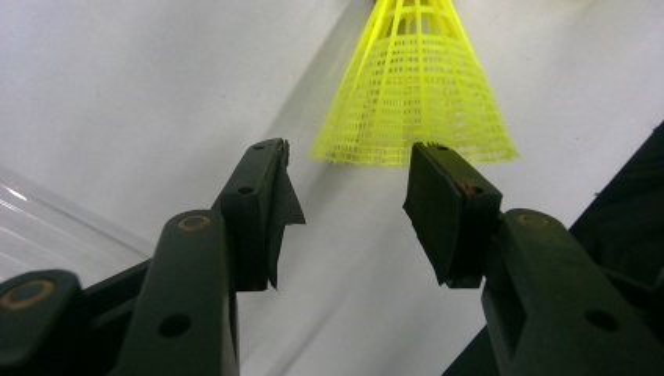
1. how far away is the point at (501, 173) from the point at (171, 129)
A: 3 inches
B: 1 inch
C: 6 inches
C
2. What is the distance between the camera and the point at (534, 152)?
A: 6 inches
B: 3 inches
A
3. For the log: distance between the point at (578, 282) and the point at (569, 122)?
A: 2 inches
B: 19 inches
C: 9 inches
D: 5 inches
D
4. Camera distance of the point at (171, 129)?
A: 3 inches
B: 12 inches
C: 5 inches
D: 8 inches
C
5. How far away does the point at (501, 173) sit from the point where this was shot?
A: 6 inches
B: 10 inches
A
